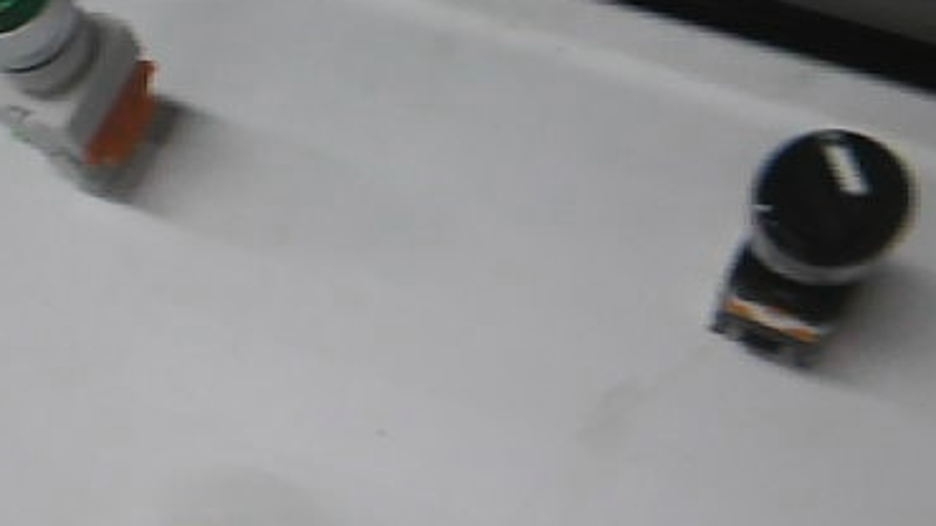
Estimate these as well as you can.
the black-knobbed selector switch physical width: 3.0 cm
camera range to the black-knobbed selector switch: 28.5 cm
